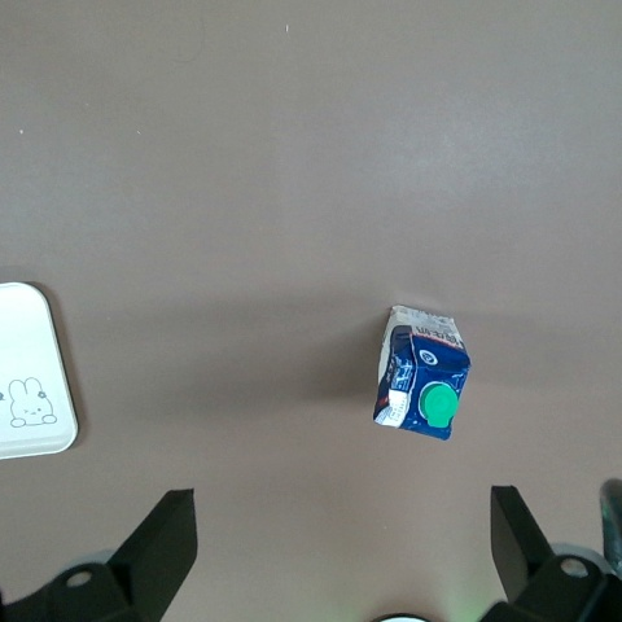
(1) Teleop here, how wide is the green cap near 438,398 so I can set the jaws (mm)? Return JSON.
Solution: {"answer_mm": 32}
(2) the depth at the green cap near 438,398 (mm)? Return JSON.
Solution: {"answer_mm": 413}
